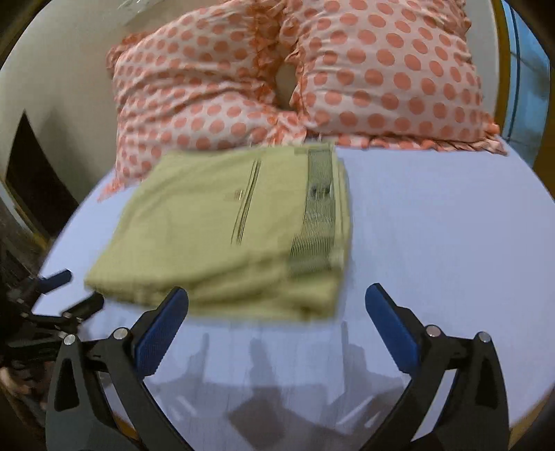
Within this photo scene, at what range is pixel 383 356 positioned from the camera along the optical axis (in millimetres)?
118

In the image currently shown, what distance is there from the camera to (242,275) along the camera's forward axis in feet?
0.530

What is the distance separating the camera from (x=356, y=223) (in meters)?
0.206

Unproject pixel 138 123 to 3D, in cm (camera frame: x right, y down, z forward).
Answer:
(-31.5, -23.2, 37.2)

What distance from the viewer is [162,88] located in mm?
355

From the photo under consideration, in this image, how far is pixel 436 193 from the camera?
20.8 centimetres

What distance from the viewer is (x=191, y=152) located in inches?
14.57

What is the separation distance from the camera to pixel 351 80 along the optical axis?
0.256 m

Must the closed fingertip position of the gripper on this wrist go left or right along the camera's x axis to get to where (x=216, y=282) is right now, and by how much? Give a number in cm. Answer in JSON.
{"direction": "left", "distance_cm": 5.0}

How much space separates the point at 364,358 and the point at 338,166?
7.84 inches

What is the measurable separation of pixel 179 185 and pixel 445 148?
0.434 meters

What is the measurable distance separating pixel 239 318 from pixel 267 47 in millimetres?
507

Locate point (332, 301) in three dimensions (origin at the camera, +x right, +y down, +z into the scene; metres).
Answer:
(0.038, 0.052, 0.137)

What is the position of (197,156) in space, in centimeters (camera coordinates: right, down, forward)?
(-13.2, -11.6, 32.8)

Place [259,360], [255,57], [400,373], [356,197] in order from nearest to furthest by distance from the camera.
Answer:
[400,373]
[259,360]
[356,197]
[255,57]

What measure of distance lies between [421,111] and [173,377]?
0.453 meters

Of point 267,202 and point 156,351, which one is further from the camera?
point 267,202

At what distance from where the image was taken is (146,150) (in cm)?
37.6

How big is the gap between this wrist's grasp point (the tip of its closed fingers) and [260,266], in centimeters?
3.5

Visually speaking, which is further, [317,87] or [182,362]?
[317,87]

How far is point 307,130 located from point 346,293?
28.2 cm

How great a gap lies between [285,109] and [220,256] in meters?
0.404

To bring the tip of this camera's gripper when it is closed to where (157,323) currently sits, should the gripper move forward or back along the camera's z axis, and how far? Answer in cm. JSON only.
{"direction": "back", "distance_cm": 5.7}

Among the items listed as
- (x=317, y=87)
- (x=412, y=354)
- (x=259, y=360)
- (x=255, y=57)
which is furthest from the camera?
(x=255, y=57)

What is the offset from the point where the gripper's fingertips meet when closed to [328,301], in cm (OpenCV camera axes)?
(3.4, 1.5, 0.7)

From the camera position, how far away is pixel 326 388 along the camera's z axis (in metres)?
0.113

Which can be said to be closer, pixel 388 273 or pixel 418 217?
pixel 388 273
